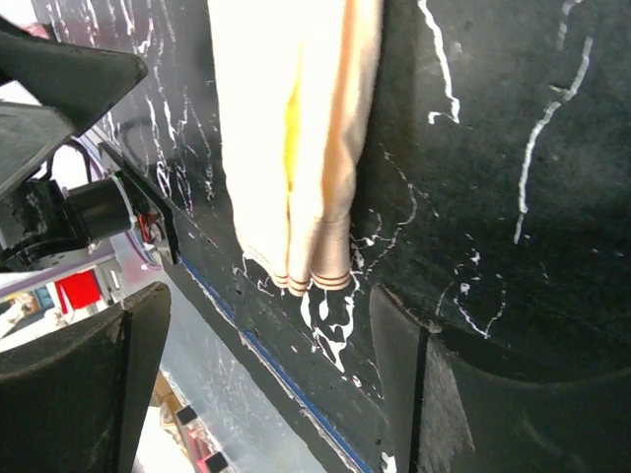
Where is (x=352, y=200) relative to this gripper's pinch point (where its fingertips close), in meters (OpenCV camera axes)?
(0.031, -0.033, 0.018)

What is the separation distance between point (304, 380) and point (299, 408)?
1.19 inches

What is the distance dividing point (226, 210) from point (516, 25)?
8.28 inches

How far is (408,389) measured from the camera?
0.103 meters

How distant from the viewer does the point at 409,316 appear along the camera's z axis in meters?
0.107

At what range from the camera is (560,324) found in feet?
0.412

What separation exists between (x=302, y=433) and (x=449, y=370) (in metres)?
0.281

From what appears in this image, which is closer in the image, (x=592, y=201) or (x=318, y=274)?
(x=592, y=201)

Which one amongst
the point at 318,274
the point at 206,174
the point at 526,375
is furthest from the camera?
the point at 206,174

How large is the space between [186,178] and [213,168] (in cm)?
5.5

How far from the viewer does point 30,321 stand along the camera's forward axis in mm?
1333

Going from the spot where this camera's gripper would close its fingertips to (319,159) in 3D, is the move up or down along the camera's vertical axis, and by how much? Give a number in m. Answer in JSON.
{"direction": "up", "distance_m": 0.046}

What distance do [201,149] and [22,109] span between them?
119mm

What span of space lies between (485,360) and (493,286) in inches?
2.62

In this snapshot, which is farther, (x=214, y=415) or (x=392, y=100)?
(x=214, y=415)

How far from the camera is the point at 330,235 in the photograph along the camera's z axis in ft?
0.561

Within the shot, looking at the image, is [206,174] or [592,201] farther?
[206,174]

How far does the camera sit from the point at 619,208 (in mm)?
103

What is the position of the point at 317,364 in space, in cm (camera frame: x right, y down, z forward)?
(0.1, 7.9, 26.3)

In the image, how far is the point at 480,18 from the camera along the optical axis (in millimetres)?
111

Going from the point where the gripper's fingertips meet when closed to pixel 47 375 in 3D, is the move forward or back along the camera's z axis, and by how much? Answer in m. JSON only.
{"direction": "back", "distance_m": 0.079}

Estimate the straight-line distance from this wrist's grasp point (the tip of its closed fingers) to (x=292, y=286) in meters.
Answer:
0.043

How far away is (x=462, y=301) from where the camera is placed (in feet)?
0.495

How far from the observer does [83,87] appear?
25.9cm

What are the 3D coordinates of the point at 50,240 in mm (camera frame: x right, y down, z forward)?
(-247, 4, 383)

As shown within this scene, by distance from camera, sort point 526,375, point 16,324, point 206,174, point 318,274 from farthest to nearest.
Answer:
1. point 16,324
2. point 206,174
3. point 318,274
4. point 526,375

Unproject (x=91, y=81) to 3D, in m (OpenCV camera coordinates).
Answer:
(-0.140, -0.097, 0.257)
